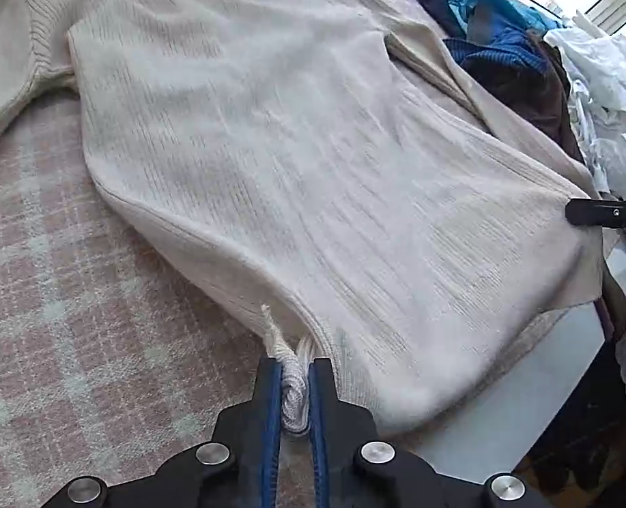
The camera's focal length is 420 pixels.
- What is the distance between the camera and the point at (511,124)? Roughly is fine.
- 443mm.
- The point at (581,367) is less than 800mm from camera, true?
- Yes.
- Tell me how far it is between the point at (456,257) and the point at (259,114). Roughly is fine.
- 173mm.
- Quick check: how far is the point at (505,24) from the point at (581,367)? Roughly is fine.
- 540mm.
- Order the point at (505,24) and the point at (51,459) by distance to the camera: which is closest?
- The point at (51,459).
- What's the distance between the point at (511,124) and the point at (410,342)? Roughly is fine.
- 349mm.
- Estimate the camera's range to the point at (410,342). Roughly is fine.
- 226mm.
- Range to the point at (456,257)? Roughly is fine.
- 275mm.
